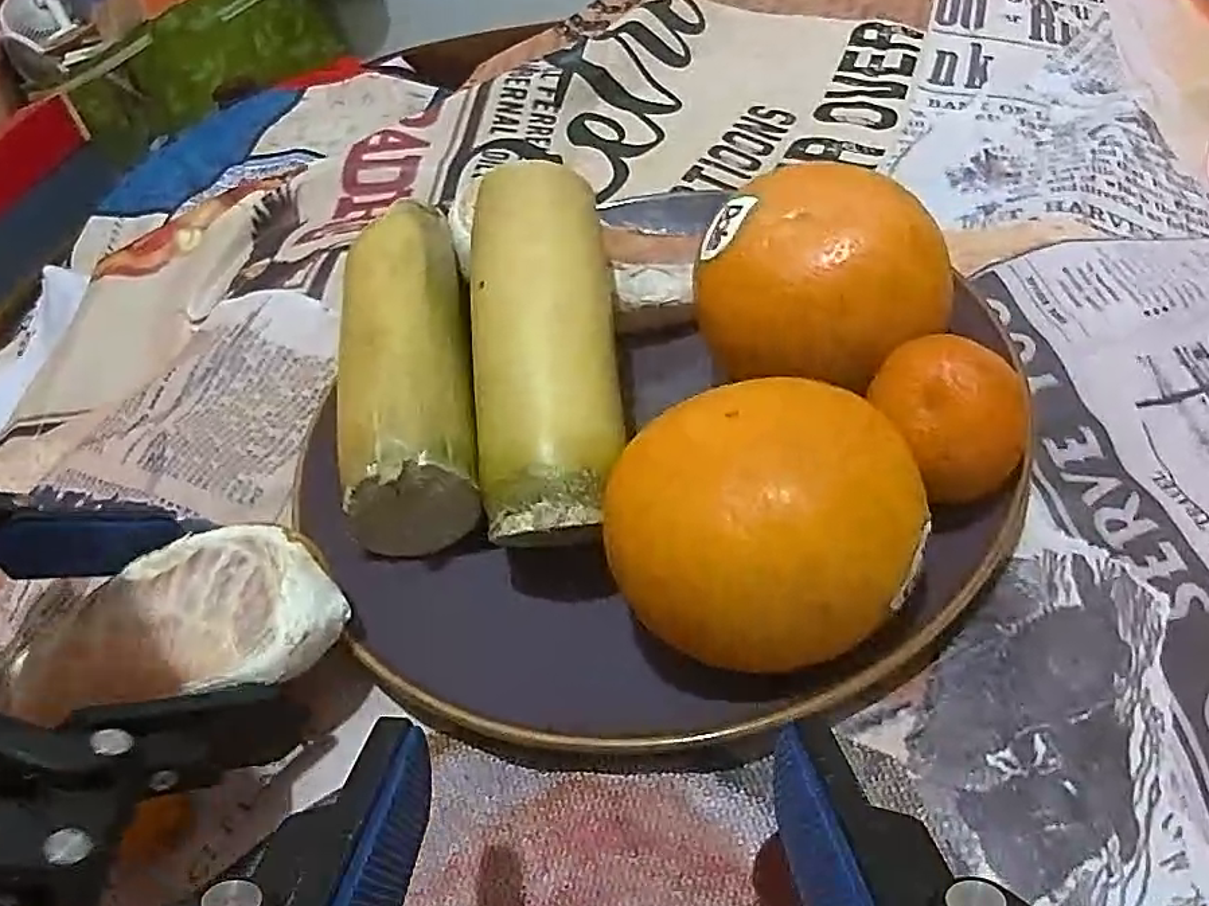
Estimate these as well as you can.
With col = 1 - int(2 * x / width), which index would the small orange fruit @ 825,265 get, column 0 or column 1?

column 0

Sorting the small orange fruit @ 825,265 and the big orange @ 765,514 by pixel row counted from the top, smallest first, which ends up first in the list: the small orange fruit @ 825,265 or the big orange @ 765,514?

the small orange fruit

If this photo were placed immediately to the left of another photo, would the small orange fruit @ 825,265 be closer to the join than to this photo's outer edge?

yes

